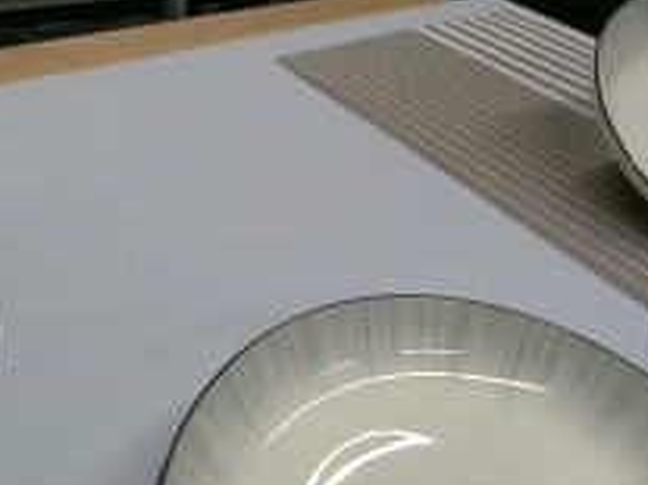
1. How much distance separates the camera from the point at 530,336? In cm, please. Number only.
25.3
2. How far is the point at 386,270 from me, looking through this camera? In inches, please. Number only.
12.9
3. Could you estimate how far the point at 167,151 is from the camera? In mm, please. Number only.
378
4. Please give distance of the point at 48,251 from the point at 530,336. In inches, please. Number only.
8.1
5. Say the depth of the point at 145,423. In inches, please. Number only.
9.4
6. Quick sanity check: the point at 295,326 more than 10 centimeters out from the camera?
yes
